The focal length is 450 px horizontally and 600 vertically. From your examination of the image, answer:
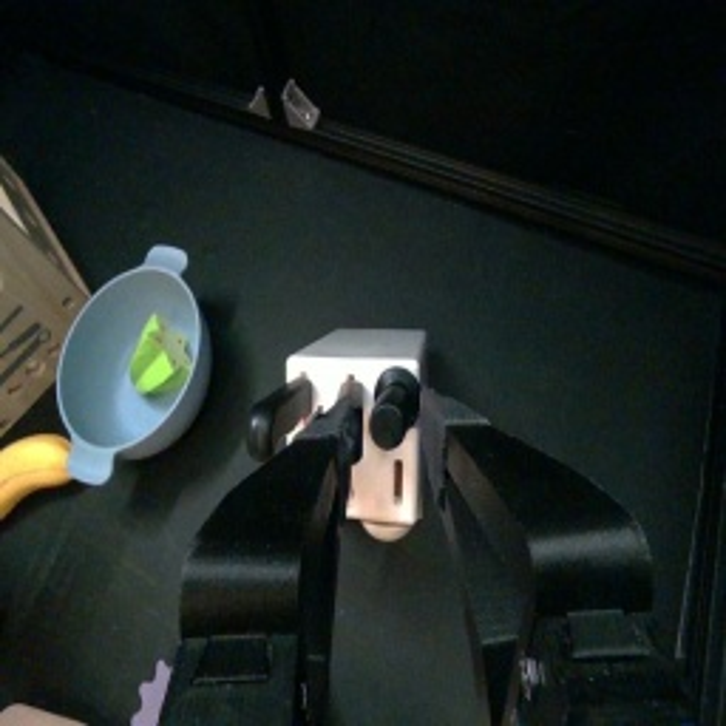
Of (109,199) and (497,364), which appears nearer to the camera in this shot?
(497,364)

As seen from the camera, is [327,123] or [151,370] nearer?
[151,370]

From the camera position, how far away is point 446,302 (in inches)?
15.17

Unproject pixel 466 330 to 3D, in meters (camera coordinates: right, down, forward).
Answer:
(0.085, -0.019, 0.374)

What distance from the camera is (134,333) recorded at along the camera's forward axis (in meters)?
0.38

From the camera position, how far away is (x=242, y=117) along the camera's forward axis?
0.49 meters

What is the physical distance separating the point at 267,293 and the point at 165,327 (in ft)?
0.30

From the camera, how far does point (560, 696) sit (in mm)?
63

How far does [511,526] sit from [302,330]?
331mm

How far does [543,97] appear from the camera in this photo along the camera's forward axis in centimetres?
34.5

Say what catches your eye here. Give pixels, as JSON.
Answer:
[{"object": "knife holder", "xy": [370, 426]}]

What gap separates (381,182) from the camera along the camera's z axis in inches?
17.36

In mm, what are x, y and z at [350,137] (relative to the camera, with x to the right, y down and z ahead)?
(-15, -171, 454)

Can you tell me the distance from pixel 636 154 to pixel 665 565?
22.9 cm

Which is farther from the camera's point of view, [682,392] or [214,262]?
[214,262]

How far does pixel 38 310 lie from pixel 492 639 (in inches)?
16.14

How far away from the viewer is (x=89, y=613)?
0.34 m

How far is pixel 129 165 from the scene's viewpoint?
50.2 cm
